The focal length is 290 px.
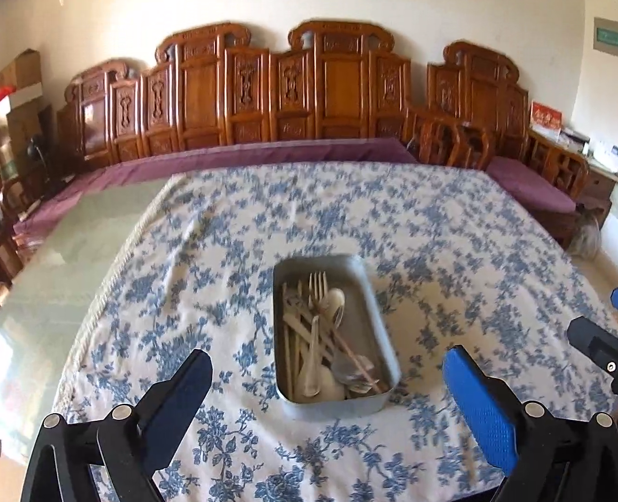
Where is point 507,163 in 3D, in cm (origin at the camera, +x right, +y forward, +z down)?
(104.0, 122.4, -48.7)

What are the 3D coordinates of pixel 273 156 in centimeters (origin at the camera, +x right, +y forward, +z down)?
(-15.1, 115.1, -39.2)

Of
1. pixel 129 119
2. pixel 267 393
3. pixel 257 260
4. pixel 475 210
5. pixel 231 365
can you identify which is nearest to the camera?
pixel 267 393

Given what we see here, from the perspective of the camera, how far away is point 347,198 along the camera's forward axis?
642 mm

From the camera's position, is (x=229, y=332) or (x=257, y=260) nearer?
(x=229, y=332)

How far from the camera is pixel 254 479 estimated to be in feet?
0.710

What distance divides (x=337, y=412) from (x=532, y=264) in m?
0.494

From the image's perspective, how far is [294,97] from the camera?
127.9 centimetres

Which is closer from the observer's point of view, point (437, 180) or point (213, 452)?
point (213, 452)

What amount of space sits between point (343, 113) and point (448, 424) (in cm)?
138.1

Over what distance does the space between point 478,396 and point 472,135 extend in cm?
114.3

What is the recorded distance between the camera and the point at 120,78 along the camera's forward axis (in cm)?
114.5

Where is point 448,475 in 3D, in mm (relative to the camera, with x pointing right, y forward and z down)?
(140, 203, 230)

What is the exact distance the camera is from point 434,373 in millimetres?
306

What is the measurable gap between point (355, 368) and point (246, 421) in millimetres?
134

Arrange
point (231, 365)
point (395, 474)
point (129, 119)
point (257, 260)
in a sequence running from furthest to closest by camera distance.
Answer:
point (129, 119) → point (257, 260) → point (231, 365) → point (395, 474)

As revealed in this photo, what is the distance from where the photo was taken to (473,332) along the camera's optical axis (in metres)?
0.348

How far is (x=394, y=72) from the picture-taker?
4.008ft

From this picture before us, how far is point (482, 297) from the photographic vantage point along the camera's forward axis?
39.8 centimetres

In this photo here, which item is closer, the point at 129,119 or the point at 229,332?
the point at 229,332

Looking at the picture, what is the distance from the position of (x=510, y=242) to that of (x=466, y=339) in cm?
31.6

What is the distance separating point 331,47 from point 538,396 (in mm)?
1522

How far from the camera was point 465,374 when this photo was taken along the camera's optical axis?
8.8 cm
